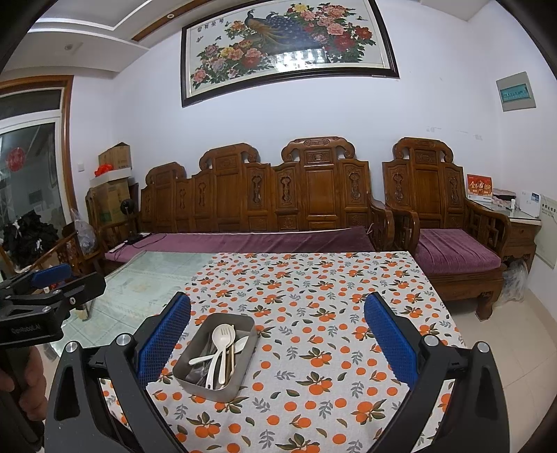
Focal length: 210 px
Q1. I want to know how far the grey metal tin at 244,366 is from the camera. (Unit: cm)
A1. 35.9 centimeters.

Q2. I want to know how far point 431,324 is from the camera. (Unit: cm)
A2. 39.2 centimeters.

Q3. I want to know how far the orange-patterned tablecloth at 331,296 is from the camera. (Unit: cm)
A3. 58.3 centimeters.

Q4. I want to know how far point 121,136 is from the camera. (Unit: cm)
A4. 179.8 centimeters.

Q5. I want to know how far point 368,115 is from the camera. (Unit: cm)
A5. 125.1 centimeters.

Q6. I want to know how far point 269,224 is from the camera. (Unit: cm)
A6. 154.6 centimeters.

